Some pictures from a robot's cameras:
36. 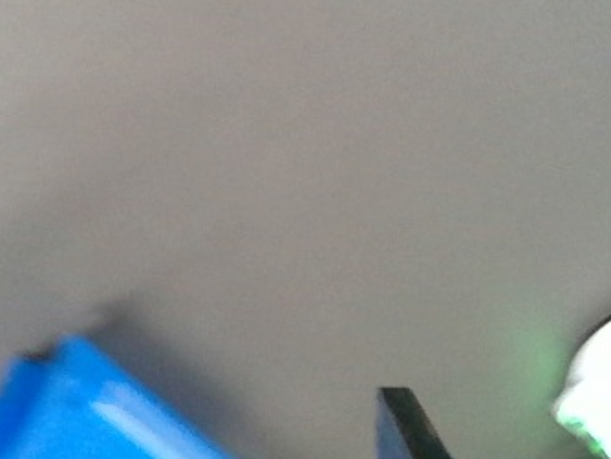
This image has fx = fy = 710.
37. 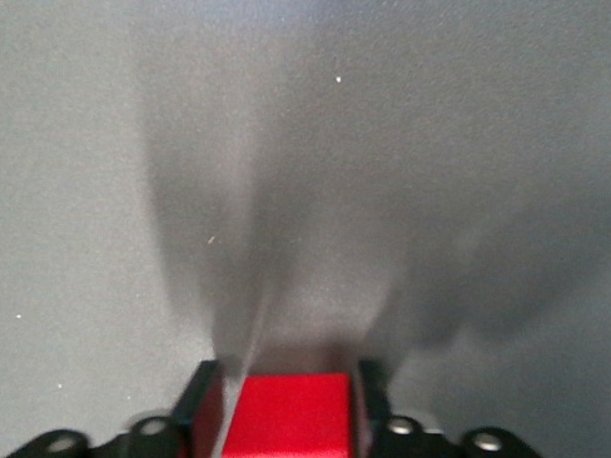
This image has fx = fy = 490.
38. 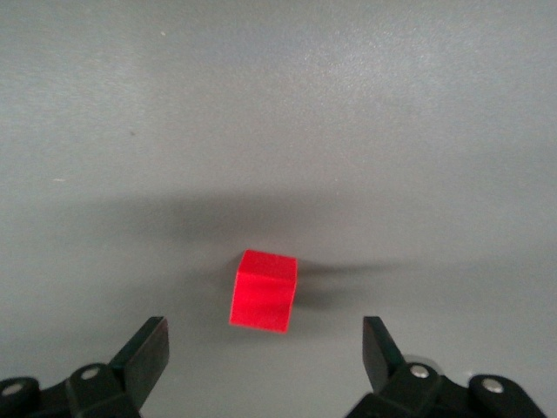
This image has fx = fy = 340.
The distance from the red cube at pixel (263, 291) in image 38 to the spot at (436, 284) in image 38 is 12.2 cm.
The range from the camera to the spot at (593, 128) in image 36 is 63.3 cm.
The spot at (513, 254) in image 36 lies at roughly 67.8 cm from the camera.
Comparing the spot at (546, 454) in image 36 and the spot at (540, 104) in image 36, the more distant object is the spot at (546, 454) in image 36.
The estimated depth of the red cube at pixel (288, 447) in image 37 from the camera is 13.0 cm.
